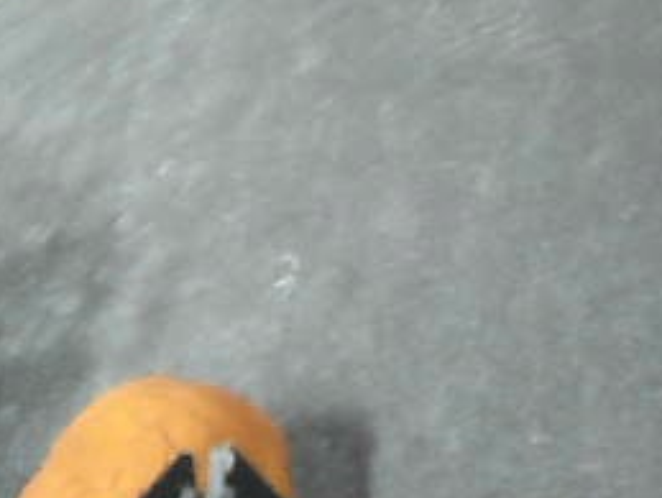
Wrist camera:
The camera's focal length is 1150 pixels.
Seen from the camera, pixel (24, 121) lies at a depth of 24.4 inches.
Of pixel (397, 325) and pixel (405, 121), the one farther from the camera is pixel (405, 121).
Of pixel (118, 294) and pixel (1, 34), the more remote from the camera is pixel (1, 34).
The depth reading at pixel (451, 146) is 14.8 inches.
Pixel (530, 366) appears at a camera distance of 11.5 inches.
